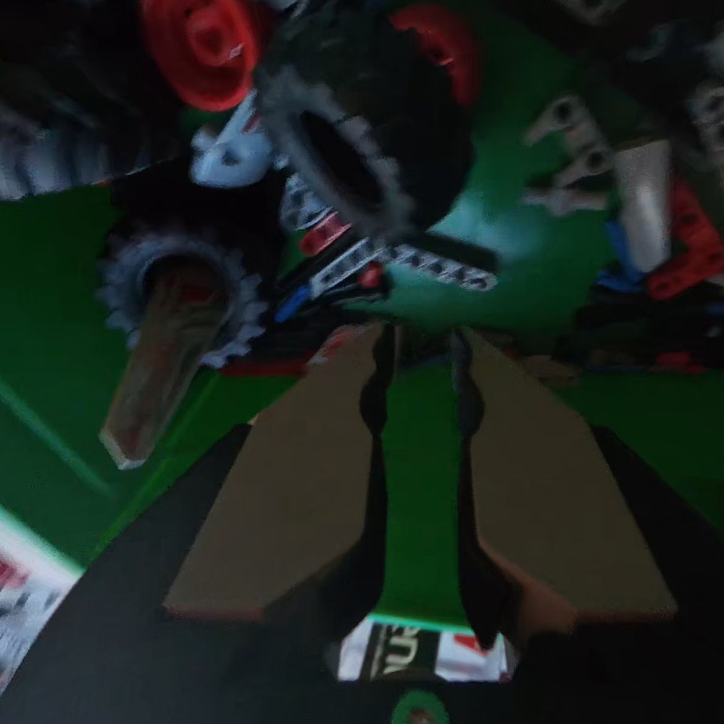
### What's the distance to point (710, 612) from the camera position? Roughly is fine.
Estimated at 6 cm.

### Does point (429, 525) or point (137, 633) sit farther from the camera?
Farther: point (429, 525)

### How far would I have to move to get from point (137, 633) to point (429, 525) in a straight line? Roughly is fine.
roughly 11 cm

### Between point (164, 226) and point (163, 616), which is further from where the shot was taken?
I'd go with point (164, 226).

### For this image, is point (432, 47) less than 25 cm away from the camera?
Yes

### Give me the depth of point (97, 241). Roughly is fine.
I'd estimate 19 cm.

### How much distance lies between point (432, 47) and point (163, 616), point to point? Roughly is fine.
That's roughly 13 cm.

